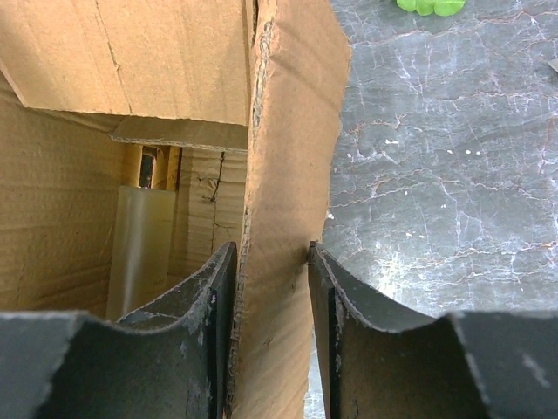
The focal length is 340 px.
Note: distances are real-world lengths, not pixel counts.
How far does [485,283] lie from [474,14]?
20.5cm

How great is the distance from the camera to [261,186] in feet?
0.364

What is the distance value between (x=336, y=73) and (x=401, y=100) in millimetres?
123

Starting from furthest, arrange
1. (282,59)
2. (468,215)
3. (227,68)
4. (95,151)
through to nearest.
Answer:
1. (468,215)
2. (95,151)
3. (227,68)
4. (282,59)

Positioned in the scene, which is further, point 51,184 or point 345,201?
point 345,201

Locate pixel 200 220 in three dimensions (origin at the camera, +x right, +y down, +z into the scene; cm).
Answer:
(-6.6, 0.9, 28.9)

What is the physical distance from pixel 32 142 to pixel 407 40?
10.45 inches

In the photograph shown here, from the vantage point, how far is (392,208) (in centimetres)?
27.0

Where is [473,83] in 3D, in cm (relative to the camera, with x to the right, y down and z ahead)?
(15.0, -9.6, 25.7)

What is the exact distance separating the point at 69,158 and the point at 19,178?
0.033 metres

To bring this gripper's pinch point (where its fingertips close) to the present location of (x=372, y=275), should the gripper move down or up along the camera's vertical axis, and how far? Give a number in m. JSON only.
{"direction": "down", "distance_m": 0.034}

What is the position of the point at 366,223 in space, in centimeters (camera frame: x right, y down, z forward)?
(7.2, 1.0, 27.4)

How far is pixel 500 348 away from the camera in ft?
0.106

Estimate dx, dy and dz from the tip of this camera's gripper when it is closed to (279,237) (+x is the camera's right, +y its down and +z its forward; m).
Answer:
(0.003, -0.008, -0.021)

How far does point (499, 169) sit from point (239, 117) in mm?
211

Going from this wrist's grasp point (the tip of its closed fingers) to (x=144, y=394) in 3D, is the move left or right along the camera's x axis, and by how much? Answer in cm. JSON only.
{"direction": "left", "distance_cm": 1.8}

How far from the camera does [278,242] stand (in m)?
0.129

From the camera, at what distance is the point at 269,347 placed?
0.435 feet

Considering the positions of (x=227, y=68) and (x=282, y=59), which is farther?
(x=227, y=68)

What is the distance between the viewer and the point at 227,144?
22.8 cm

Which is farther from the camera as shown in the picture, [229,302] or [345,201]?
[345,201]

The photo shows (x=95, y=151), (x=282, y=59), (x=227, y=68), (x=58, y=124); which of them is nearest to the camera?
(x=282, y=59)

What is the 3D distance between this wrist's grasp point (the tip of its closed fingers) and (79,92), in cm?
12.1

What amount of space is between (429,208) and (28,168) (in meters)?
0.268

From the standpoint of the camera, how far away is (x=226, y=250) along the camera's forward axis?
134 mm

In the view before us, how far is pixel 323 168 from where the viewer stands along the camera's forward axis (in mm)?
167

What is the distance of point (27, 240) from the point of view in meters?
0.189
